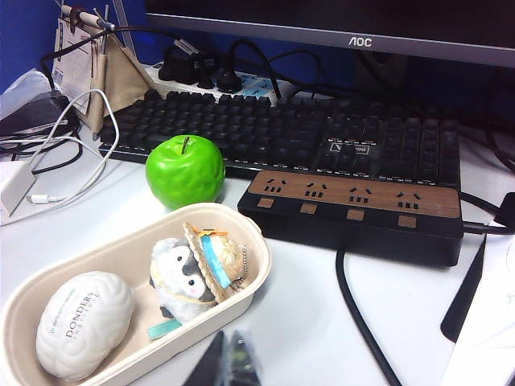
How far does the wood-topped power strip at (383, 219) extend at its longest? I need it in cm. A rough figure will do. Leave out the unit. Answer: 19
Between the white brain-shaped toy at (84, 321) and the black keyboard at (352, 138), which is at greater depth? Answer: black keyboard
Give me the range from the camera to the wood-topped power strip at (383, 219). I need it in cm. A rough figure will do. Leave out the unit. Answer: 32
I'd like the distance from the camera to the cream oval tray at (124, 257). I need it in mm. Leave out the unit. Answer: 309
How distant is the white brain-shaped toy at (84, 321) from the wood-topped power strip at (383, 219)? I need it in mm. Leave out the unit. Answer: 242
